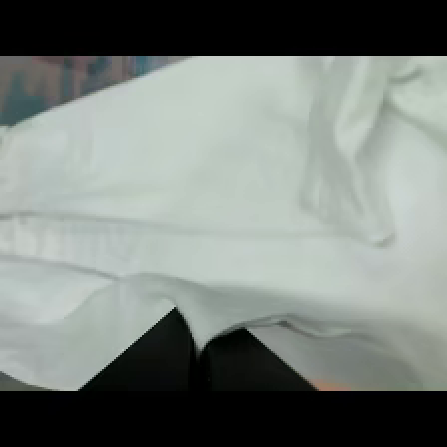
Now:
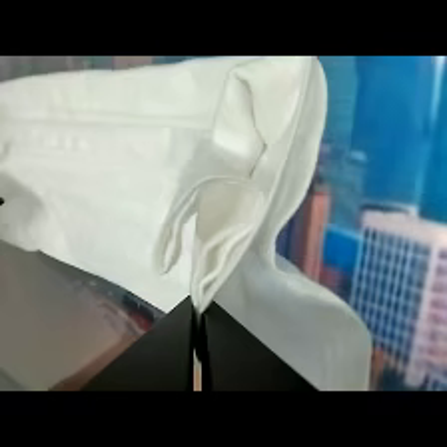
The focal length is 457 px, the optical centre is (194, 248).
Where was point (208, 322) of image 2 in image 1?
on the gripper
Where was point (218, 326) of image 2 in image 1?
on the gripper
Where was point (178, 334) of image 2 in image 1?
on the gripper
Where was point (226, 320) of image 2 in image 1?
on the gripper
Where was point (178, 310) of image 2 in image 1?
on the gripper
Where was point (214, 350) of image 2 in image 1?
on the gripper
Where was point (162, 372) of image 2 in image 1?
on the gripper
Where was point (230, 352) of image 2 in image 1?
on the gripper
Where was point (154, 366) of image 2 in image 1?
on the gripper
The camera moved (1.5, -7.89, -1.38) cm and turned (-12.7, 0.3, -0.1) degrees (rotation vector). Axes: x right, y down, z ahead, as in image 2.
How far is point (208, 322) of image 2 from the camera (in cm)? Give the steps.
In image 1: it moves with the camera, so can't triangulate
Depth by eye ≈ 16.6 cm
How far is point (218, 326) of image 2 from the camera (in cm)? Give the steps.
In image 1: it moves with the camera, so can't triangulate
Depth by eye ≈ 16.1 cm
